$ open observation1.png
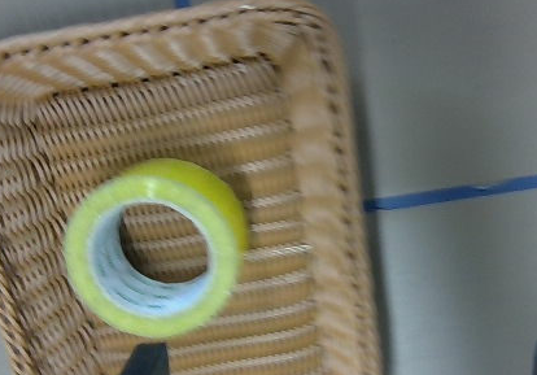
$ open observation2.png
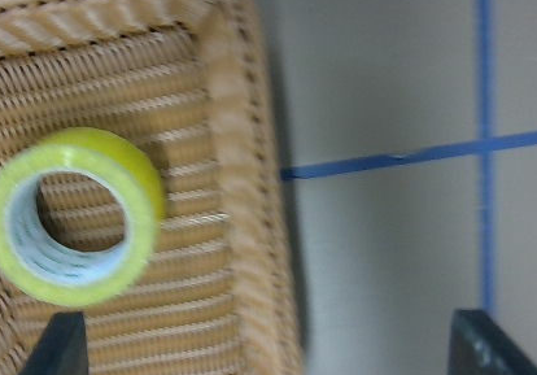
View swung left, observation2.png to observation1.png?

yes

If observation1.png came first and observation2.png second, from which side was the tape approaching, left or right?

right

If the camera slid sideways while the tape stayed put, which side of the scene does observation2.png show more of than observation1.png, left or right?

right

